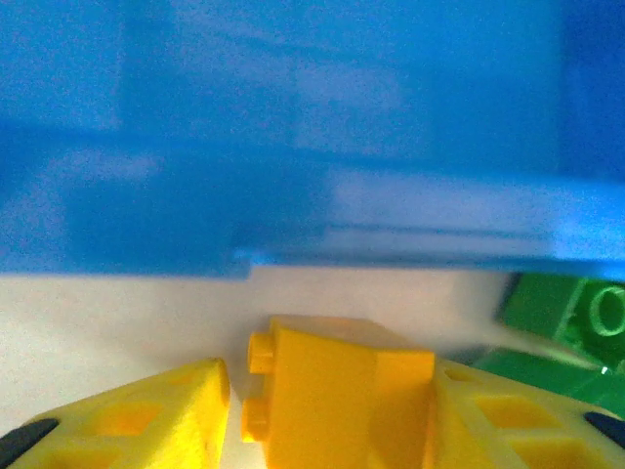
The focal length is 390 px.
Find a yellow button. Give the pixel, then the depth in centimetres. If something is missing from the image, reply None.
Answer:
None
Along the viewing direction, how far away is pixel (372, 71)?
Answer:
about 10.3 cm
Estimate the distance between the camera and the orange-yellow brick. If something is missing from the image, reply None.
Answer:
about 7.3 cm
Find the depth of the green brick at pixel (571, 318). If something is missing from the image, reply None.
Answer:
about 10.1 cm
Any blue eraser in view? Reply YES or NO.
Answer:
NO
